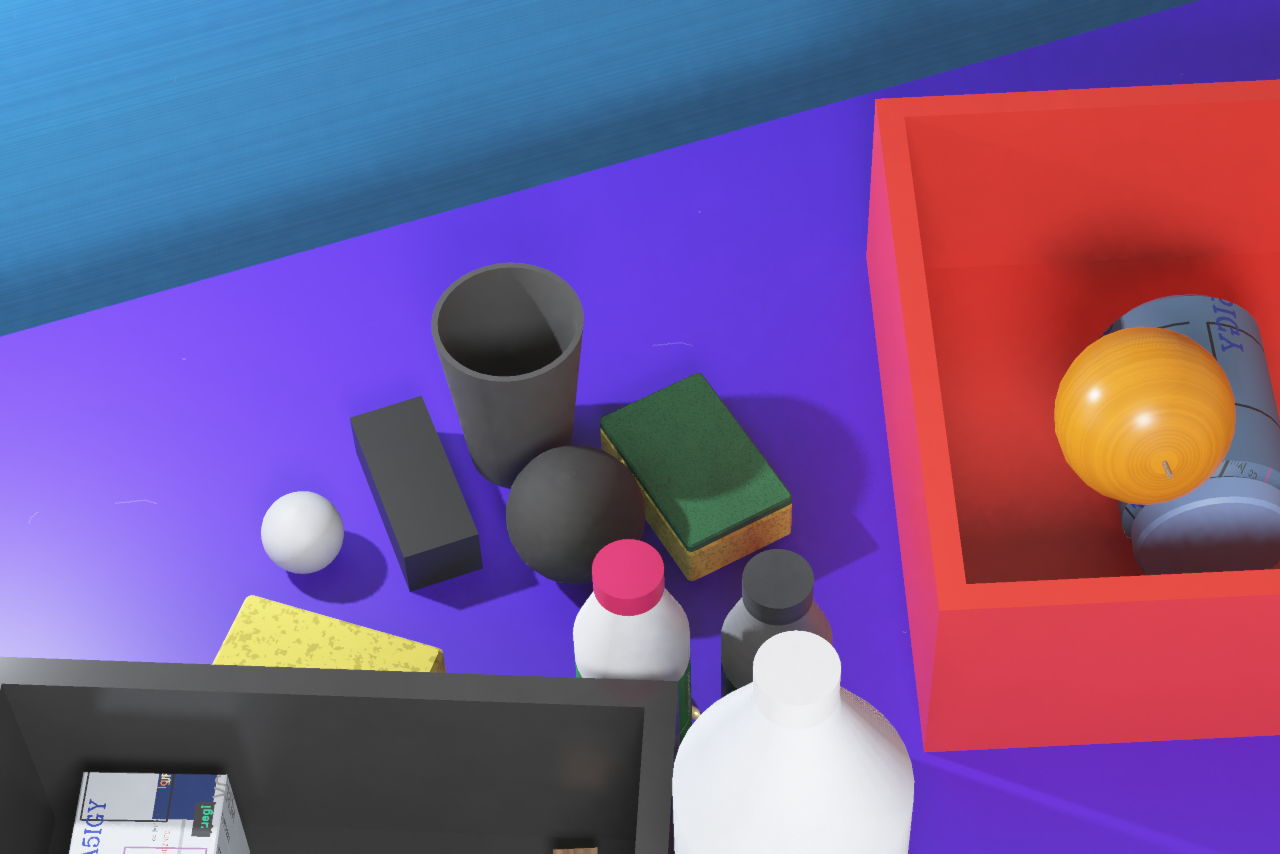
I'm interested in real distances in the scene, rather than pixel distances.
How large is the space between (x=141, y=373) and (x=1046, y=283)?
471 mm

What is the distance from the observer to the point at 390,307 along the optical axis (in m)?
1.448

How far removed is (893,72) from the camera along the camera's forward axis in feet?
5.700

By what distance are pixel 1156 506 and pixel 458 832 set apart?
0.353m

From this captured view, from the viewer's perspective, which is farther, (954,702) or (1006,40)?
(1006,40)

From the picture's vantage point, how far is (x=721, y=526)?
1.320m

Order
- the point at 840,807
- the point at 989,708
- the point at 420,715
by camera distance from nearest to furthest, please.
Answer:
1. the point at 840,807
2. the point at 420,715
3. the point at 989,708

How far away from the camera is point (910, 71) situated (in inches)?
68.59

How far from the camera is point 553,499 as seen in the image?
129.4 centimetres

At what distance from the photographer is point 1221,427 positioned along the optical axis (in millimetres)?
1223

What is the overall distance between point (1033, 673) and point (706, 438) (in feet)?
0.705

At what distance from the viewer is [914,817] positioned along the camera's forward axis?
4.134 ft

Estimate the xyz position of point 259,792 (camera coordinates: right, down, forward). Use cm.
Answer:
(-17.0, 16.3, 123.8)

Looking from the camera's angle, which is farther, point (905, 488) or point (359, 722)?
point (905, 488)

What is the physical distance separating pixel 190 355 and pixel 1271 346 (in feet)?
1.820

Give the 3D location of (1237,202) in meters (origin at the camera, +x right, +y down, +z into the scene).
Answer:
(0.306, -0.115, 1.417)

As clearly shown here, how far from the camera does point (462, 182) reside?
1.680 meters

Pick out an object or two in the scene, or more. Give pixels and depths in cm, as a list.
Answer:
- ball [302, 532]: 132.0 cm
- cup [504, 342]: 136.6 cm
